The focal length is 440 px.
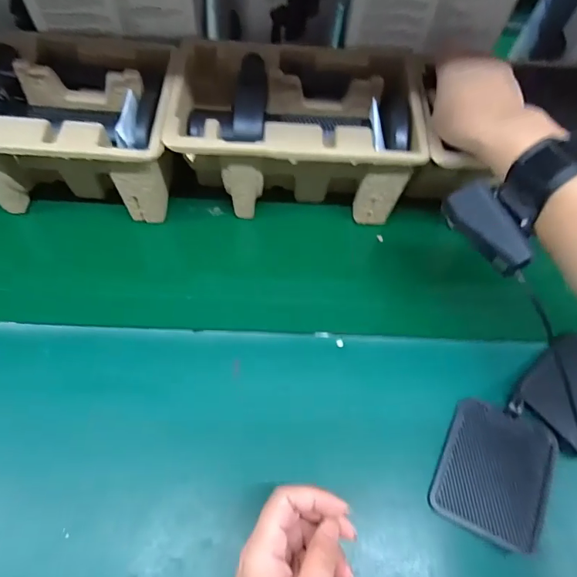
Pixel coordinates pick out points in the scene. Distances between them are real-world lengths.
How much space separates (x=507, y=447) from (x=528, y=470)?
21mm

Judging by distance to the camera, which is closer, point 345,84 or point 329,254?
point 345,84

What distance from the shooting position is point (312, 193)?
464 millimetres

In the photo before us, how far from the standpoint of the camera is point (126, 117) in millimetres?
385

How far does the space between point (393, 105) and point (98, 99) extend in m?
0.28

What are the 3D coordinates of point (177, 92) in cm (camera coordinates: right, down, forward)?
(-9.8, -17.3, 38.9)

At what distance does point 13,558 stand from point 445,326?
45.2cm

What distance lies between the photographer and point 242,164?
1.299 ft

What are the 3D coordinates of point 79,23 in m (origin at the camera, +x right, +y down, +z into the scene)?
(-0.196, -0.248, 0.415)

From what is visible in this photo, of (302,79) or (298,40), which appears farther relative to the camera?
(298,40)

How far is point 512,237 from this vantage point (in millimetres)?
303

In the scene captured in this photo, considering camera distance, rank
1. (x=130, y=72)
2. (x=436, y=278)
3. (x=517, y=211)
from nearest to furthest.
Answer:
(x=517, y=211), (x=130, y=72), (x=436, y=278)

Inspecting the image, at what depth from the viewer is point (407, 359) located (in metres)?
0.39

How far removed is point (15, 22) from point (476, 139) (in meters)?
0.49

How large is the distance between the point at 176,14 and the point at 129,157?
0.17 metres

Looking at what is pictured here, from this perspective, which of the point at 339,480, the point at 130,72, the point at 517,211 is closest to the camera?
the point at 517,211

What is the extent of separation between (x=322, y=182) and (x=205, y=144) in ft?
0.44

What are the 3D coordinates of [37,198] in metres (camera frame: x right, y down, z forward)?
(-0.258, -0.092, 0.455)

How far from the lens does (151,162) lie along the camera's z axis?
0.37 metres

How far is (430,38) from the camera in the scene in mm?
438

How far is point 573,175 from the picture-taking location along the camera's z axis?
0.929 ft

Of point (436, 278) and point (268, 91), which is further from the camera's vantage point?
point (436, 278)

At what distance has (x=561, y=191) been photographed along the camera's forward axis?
286 millimetres
